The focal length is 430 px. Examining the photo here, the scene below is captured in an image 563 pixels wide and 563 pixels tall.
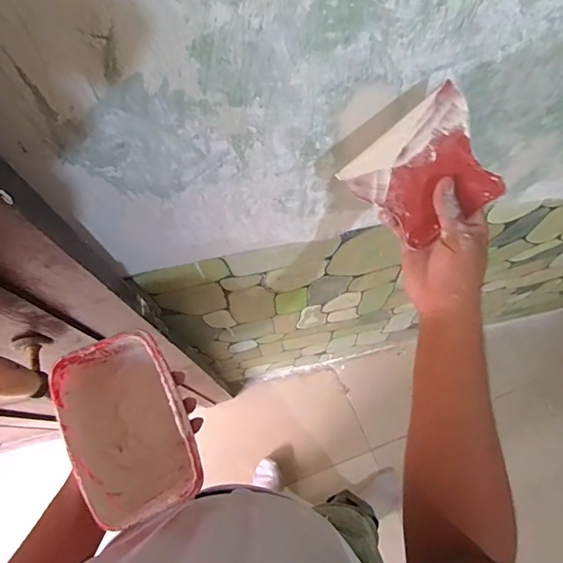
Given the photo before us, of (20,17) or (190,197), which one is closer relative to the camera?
(20,17)

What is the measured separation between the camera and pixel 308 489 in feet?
4.485

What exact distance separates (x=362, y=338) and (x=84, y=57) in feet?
3.752

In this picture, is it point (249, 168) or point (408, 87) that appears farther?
point (249, 168)

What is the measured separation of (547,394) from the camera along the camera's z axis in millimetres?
1470

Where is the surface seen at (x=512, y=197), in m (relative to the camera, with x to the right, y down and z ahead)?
(0.344, -0.125, 0.649)

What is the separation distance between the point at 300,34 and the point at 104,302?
32.7 centimetres

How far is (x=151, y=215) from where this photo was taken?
0.495 m

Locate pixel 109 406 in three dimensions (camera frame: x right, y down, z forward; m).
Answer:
(-0.174, 0.127, 0.440)

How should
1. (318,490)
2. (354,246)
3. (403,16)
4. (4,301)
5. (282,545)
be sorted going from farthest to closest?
(318,490)
(354,246)
(4,301)
(282,545)
(403,16)

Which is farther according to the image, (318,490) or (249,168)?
(318,490)

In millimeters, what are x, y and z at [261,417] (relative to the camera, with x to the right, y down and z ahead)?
(-67, 465, 1491)

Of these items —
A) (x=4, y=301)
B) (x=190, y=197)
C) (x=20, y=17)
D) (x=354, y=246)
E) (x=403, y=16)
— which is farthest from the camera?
(x=354, y=246)

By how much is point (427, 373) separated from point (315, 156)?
0.811 ft

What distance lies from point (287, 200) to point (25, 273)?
11.37 inches

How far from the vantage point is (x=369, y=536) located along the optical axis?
2.387 ft

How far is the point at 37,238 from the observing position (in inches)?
13.34

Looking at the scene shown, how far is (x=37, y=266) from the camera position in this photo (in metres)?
0.374

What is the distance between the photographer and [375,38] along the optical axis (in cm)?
33.9

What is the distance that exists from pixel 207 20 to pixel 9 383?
0.392 meters

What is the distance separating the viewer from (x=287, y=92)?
0.369 metres

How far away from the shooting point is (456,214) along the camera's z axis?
375 millimetres

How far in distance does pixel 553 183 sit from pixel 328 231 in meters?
0.338
